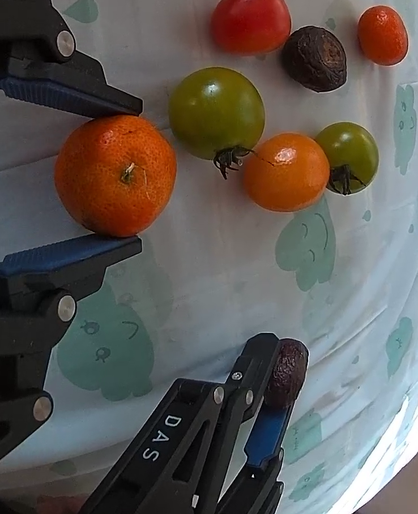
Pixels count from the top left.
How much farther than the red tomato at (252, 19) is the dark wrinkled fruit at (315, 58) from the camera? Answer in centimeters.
Approximately 2.3 cm.
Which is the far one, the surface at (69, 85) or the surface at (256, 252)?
The surface at (256, 252).
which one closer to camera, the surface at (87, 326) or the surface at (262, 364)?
The surface at (87, 326).
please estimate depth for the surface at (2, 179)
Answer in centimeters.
Approximately 11.0 cm.
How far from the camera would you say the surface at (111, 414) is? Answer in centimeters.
Approximately 16.1 cm.
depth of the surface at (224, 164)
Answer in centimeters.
Approximately 12.2 cm.
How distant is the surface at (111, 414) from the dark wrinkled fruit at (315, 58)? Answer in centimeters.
Approximately 19.8 cm.
